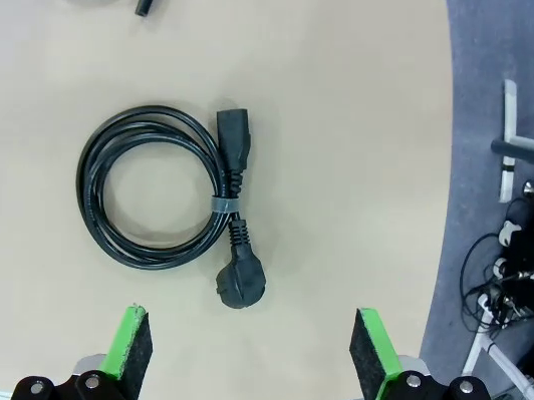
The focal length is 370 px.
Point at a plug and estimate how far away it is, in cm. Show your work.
Location: (241, 281)
Opposite edges: (228, 228), (246, 306)
Span in pixels = √((246 − 228)² + (306 − 228)²) = 80 px
Real span ≈ 6.0 cm
Distance = focal length × real span ÷ span in pixels = 370 × 6.0 ÷ 80 = 27.8 cm
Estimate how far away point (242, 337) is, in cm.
32.7
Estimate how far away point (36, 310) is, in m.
0.316
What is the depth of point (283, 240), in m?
0.300
